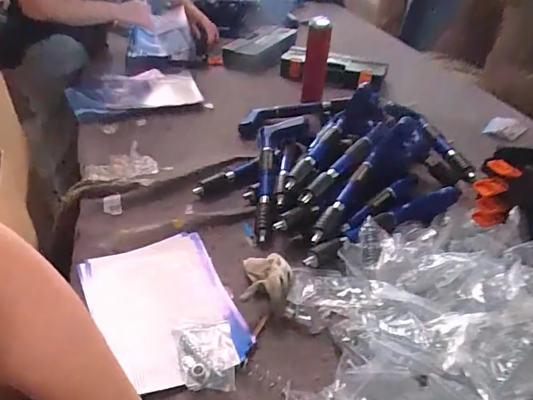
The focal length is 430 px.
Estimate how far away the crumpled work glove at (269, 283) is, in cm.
68.2
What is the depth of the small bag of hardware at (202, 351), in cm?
59.3
